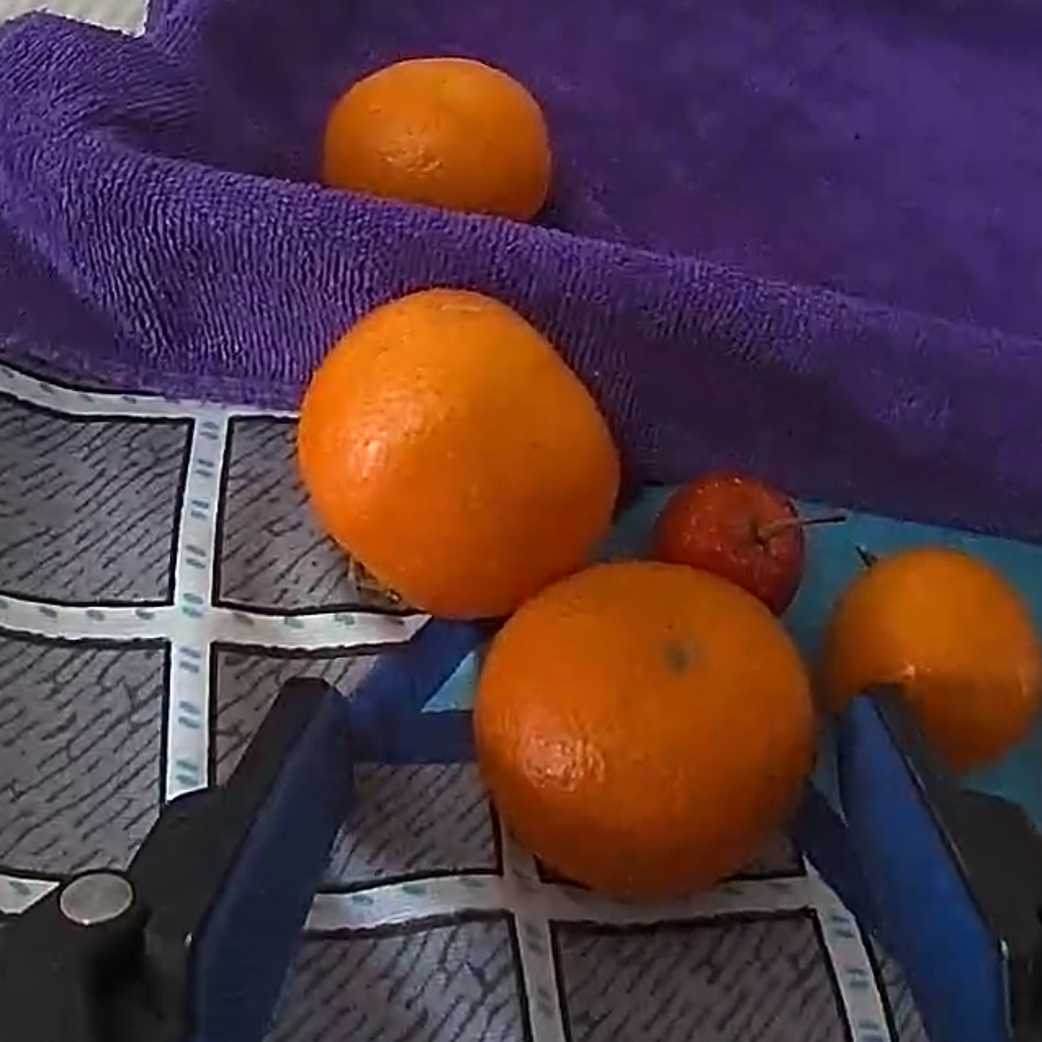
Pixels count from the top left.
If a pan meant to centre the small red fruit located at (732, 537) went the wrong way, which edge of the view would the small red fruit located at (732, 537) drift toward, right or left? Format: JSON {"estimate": "right"}
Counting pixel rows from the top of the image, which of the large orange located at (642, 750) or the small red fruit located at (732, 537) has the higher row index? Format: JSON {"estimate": "the large orange"}
